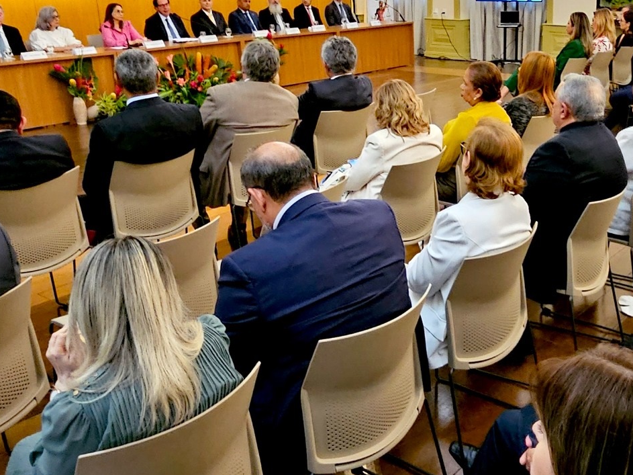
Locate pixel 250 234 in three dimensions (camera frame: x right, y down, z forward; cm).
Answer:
(-49, -3, 506)

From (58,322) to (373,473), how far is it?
1.24 metres

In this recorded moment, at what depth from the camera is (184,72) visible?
4988mm

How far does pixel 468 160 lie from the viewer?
8.02 feet

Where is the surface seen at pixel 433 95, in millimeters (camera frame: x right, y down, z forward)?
(1624, -1980, 9108)

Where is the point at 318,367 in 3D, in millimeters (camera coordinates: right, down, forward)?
(6, 333, 1773)

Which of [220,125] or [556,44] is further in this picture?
[556,44]

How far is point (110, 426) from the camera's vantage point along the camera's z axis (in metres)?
1.41

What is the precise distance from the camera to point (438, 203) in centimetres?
463

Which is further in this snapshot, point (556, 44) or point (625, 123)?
point (556, 44)

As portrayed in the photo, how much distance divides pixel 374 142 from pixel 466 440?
1.54 meters

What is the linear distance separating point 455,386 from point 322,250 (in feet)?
4.65

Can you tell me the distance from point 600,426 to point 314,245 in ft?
3.67

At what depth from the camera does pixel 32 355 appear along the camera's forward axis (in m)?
2.29

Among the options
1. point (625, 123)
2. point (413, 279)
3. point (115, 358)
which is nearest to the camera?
point (115, 358)

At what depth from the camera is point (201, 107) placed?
13.8 ft

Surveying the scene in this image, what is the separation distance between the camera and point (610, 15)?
704cm

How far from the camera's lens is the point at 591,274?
2.96 metres

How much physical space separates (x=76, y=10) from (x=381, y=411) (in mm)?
9241

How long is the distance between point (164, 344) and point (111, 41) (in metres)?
8.11

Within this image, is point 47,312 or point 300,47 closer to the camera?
point 47,312

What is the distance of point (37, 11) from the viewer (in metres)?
9.28

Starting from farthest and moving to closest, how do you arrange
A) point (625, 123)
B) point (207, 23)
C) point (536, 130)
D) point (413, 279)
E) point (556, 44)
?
point (556, 44)
point (207, 23)
point (625, 123)
point (536, 130)
point (413, 279)
